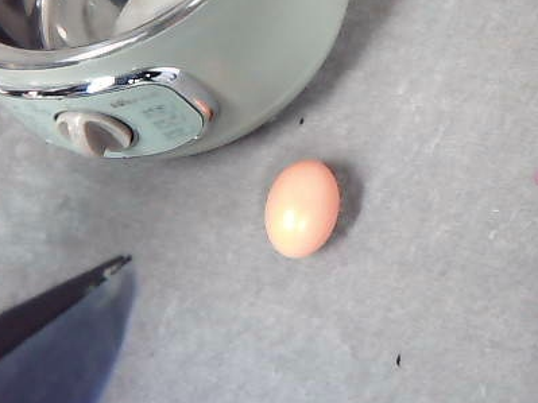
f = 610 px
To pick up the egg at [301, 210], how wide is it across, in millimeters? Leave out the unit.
42

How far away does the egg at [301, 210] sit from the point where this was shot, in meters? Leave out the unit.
0.342

